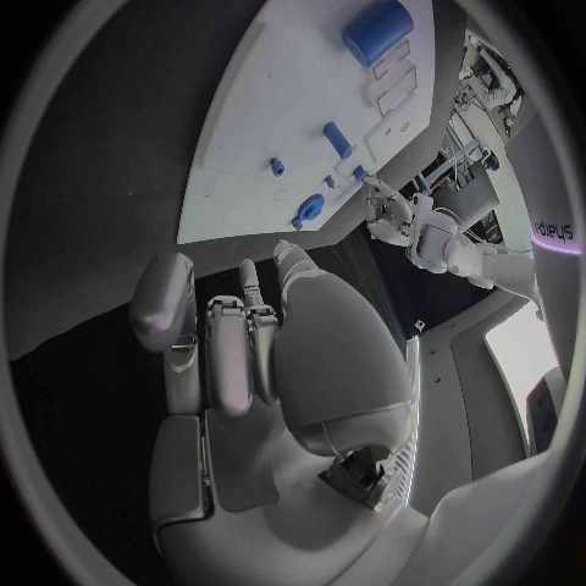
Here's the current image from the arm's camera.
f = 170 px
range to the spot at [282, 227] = 13.2 in
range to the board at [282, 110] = 4.3 in
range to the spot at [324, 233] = 22.2 in
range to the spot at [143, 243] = 5.8 in
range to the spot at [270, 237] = 14.1 in
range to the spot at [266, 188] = 8.2 in
